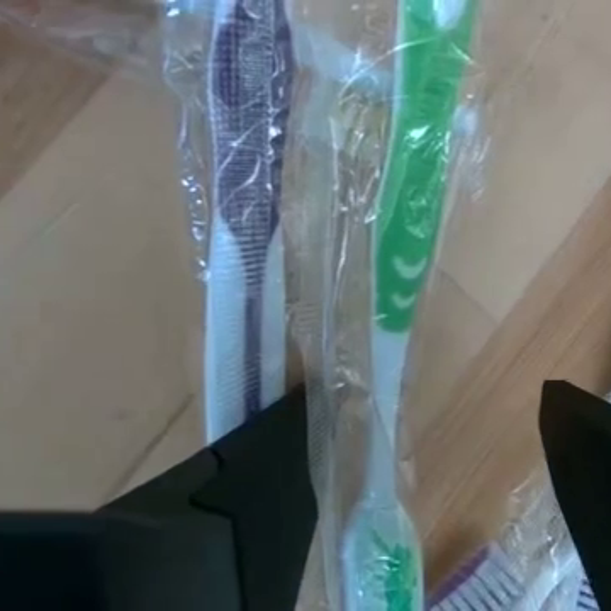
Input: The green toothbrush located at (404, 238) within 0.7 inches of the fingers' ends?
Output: No.
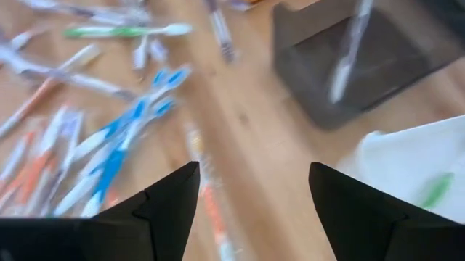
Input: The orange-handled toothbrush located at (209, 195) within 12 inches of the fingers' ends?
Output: Yes.
